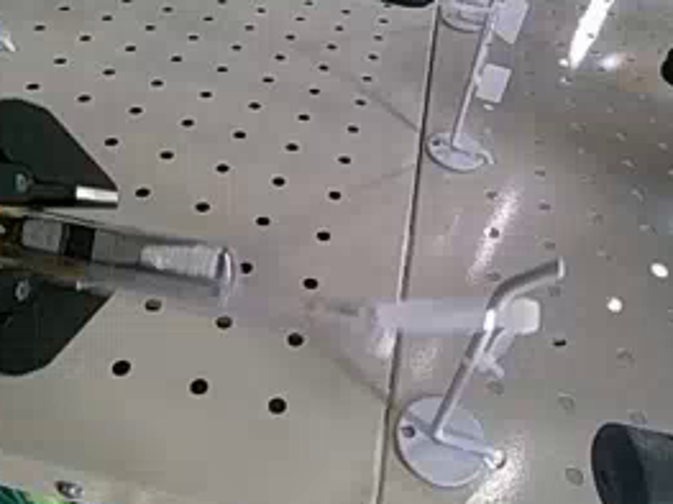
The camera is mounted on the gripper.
depth of the hook at <459, 387>: 17.1 cm.
the point at <252, 484> vs the point at <518, 121> farther: The point at <518, 121>.
closer one (the point at <615, 241>, the point at <472, 466>): The point at <472, 466>.
real distance the hook at <459, 387> to the point at <592, 200>: 18.2 cm.
the point at <129, 67> z-depth: 32.2 cm.
nearer of the point at <592, 200> and the point at <587, 400>: The point at <587, 400>.
est. distance the point at <518, 121> to the point at <587, 400>: 19.1 cm.
